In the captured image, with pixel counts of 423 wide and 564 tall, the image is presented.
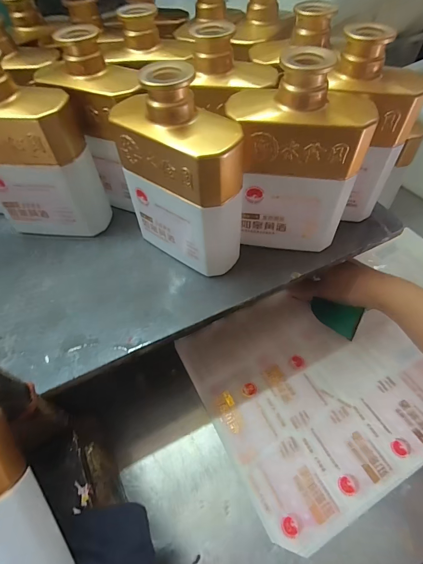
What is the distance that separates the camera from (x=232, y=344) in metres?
0.407

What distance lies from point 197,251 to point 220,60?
0.163 metres

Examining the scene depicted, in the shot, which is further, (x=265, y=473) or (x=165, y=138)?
(x=265, y=473)

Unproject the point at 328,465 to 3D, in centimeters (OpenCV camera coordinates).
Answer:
(11.8, 18.6, 32.4)

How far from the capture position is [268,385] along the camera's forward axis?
377 millimetres

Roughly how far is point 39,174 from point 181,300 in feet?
0.571

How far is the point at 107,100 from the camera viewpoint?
276 mm

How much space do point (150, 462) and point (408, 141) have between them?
1.679 feet

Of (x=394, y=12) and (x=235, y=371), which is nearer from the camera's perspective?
(x=235, y=371)

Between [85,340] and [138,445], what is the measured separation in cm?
14.2

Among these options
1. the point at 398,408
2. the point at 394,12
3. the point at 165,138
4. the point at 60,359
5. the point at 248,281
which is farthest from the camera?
the point at 394,12

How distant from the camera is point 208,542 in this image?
0.295 metres

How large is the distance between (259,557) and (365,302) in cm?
26.9

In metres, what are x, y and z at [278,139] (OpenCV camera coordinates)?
(0.051, -0.108, 0.243)

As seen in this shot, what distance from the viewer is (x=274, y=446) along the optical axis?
338mm

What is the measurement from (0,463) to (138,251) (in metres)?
0.221

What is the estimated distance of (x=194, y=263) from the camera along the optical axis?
0.318 m

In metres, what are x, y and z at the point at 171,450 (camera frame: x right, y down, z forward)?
(-0.043, 0.180, 0.343)

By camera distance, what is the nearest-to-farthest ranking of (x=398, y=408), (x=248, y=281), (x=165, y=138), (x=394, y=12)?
(x=165, y=138), (x=248, y=281), (x=398, y=408), (x=394, y=12)

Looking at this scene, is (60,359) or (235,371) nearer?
(60,359)

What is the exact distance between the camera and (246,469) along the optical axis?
0.328m

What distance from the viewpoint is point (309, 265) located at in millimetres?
325

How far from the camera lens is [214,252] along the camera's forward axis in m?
0.292
